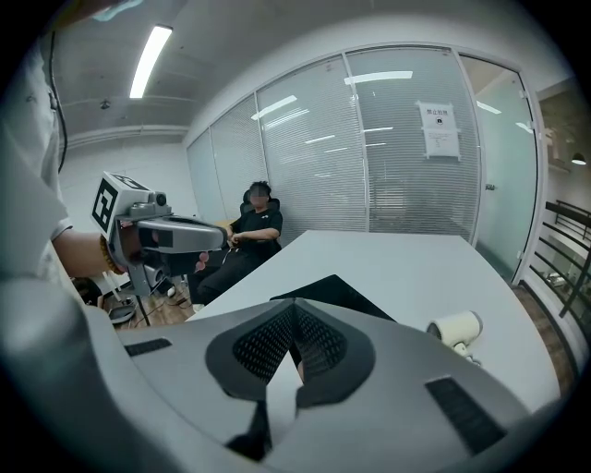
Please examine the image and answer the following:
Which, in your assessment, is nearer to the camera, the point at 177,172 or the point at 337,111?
the point at 337,111

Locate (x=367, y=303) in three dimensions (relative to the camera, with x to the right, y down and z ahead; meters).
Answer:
(0.192, 0.191, 0.332)

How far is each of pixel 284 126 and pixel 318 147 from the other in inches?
18.59

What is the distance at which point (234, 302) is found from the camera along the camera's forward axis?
0.403 meters

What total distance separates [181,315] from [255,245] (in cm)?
120.6

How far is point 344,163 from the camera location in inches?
45.72

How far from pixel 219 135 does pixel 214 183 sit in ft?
2.689

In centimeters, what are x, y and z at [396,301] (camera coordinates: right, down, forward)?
(27.8, 19.0, 31.6)

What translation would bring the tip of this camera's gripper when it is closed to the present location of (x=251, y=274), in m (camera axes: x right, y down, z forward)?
(-0.174, 0.120, 0.443)

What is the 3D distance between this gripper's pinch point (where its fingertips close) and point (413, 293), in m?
0.431

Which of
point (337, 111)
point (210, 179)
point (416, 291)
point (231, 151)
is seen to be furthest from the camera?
point (210, 179)

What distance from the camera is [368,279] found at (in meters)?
0.427

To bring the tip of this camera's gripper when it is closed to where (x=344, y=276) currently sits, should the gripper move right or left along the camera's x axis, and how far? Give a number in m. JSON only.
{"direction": "right", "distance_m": 0.180}

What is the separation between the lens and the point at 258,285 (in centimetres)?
48.2

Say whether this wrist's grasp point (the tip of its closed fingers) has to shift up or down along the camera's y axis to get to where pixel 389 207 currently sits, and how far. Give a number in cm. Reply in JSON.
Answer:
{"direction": "up", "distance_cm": 27.7}

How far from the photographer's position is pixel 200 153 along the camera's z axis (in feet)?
7.203

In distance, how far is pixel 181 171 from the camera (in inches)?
99.73

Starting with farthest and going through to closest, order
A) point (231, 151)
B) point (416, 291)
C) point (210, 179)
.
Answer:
point (210, 179)
point (231, 151)
point (416, 291)

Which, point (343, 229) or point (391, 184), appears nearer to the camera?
point (391, 184)

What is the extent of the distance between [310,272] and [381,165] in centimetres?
110.0

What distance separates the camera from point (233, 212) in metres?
2.178

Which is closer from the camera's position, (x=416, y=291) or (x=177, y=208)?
(x=416, y=291)

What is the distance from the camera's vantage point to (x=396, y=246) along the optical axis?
588 mm

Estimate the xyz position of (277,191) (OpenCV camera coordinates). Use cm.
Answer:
(-21.6, -48.7, 162.2)

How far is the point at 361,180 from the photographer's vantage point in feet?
3.746

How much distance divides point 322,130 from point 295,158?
0.388 meters
